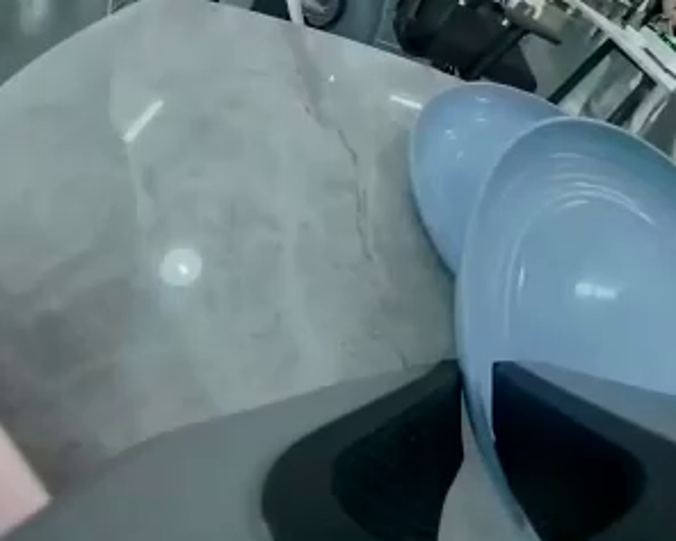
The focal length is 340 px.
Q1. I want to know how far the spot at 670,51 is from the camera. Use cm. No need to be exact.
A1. 66

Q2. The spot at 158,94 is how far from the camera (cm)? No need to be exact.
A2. 23

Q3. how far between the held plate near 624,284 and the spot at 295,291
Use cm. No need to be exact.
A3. 17

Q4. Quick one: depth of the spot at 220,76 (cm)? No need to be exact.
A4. 25

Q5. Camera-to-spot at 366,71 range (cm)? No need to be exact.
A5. 28

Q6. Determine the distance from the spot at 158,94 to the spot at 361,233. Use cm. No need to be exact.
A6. 17

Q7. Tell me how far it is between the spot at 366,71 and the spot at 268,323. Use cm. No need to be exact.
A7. 23

